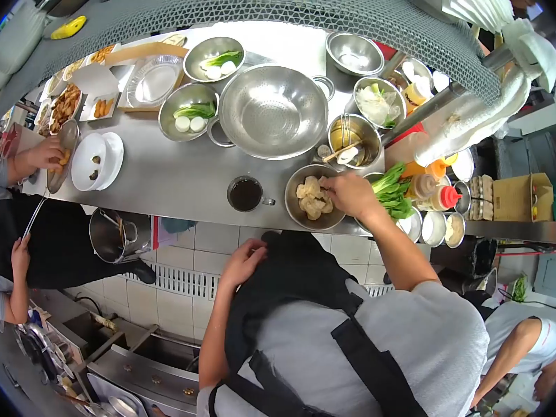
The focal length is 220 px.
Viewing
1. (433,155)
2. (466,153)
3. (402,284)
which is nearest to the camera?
(402,284)

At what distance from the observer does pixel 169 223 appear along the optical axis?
3.636 feet

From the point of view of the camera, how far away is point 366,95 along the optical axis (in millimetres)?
476

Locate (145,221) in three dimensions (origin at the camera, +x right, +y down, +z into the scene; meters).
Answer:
(-0.711, 0.073, 0.990)

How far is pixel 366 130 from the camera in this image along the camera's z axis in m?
0.501

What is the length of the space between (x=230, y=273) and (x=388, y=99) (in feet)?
1.944

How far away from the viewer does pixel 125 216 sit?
3.078ft

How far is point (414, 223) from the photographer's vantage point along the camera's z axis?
0.588 meters

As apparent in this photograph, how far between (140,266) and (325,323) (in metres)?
1.609

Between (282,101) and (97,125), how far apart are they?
0.671 m

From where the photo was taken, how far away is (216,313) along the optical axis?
0.398 meters

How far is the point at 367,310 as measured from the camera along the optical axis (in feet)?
0.645

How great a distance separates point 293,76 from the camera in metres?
0.424

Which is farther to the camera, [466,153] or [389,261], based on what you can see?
[466,153]

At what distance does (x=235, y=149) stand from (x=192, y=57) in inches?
11.90

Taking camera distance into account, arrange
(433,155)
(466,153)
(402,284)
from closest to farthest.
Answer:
(402,284) → (433,155) → (466,153)

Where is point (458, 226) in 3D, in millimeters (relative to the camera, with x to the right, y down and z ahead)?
(687, 72, 598)

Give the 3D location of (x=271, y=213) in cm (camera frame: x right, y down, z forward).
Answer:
(-1.6, 1.2, 55.2)

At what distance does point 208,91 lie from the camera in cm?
48.3

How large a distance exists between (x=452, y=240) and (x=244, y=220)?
76.0 centimetres

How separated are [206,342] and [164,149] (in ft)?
1.697
